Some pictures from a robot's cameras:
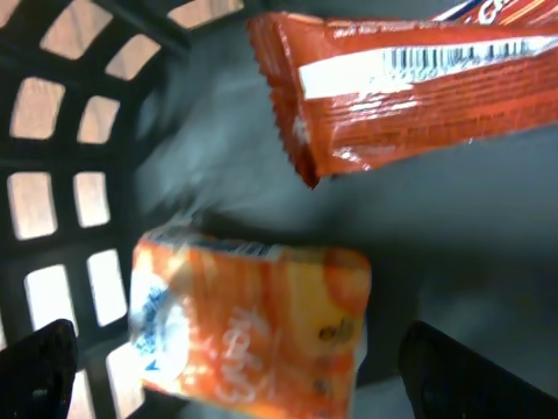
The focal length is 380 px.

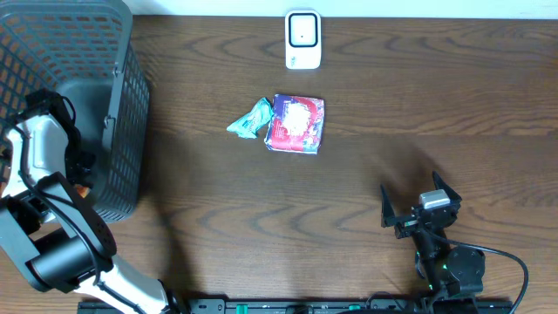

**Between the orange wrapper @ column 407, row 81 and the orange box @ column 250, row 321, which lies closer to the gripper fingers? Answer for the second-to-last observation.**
orange box

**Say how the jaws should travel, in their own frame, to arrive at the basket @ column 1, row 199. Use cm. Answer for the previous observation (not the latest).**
6 to the left, 3 up, 2 forward

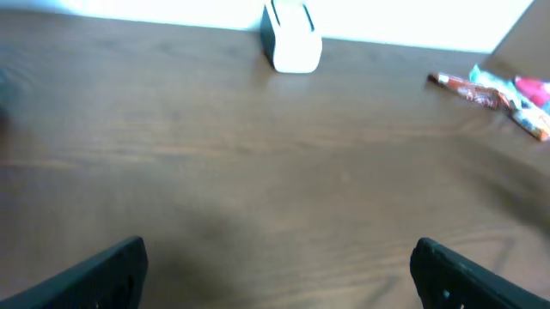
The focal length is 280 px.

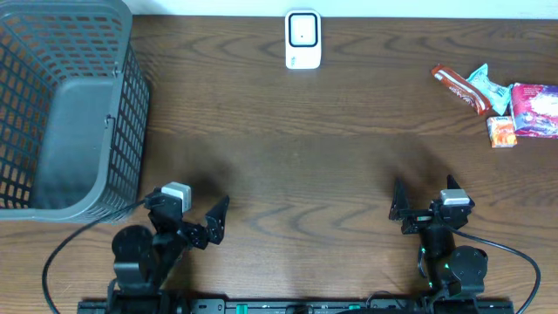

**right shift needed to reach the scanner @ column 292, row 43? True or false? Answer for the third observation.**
true

